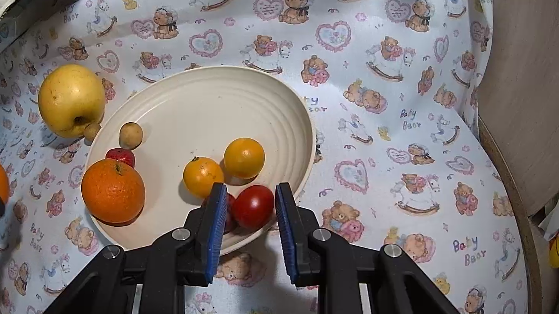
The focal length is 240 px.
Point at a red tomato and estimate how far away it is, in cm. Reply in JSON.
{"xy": [253, 205], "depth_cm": 11.6}
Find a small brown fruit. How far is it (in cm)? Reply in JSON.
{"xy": [131, 136], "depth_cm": 19.8}
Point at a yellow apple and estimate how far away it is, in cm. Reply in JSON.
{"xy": [71, 100], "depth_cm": 19.0}
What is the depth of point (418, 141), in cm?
21.2
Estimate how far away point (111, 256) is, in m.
0.061
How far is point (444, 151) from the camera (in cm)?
18.9
